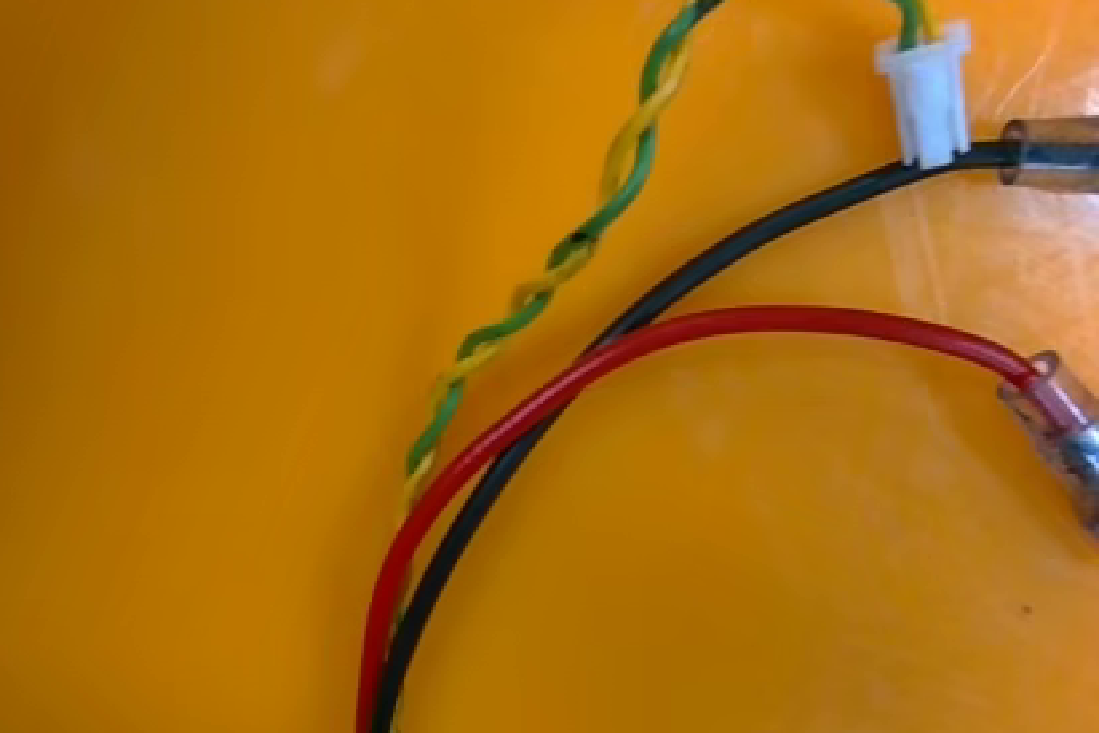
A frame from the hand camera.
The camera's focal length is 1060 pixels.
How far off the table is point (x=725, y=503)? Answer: 0.0 centimeters
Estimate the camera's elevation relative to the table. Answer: 8.3 centimeters
